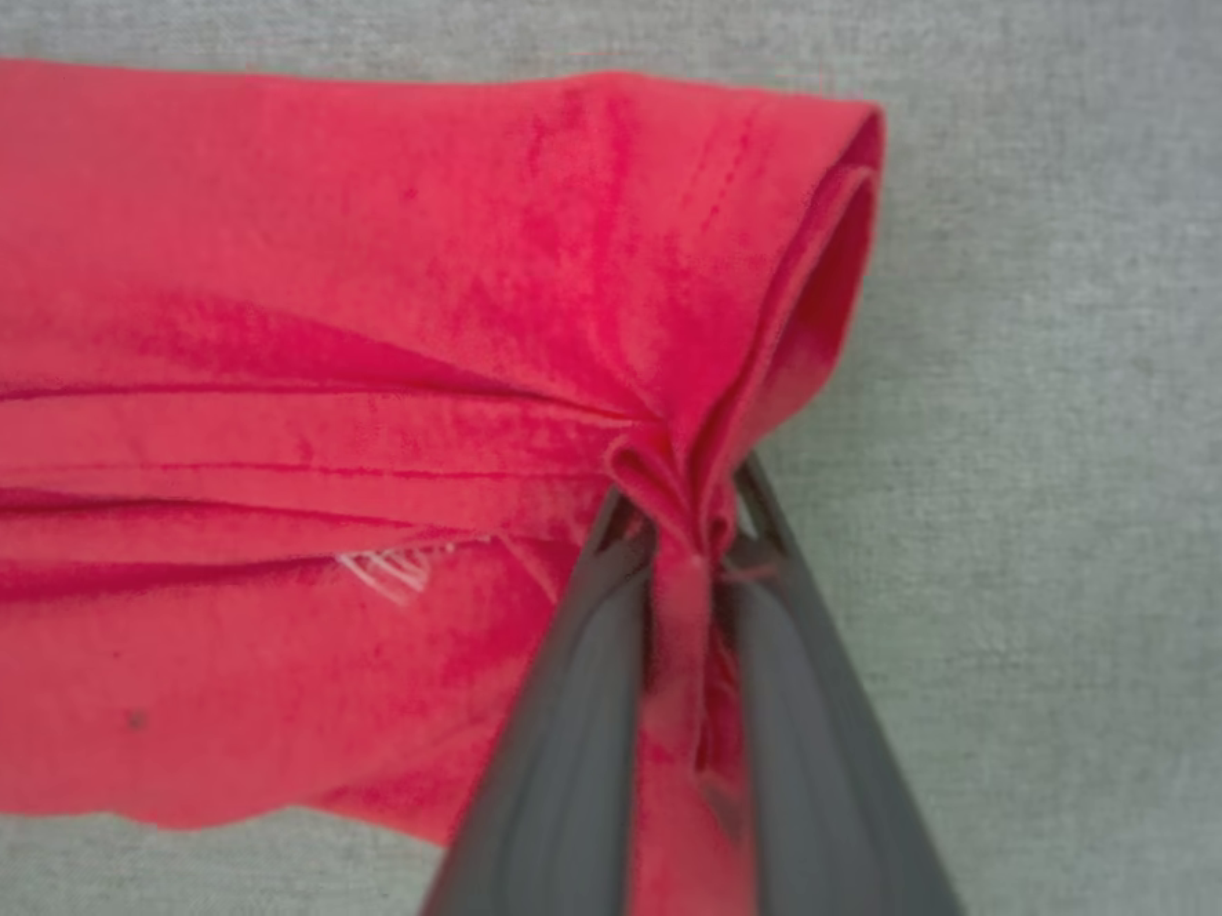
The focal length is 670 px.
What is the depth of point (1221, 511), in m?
0.13
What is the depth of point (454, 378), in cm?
11.4
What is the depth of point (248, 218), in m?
0.11
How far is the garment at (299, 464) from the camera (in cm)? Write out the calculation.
Real size ≈ 13.5 cm
Edge pixels: (257, 813), (346, 84)
Apparent size = √((346 - 257)² + (813 - 84)²) = 734 px
Depth = focal length · real size / apparent size = 670 · 13.5 / 734 = 12.3 cm
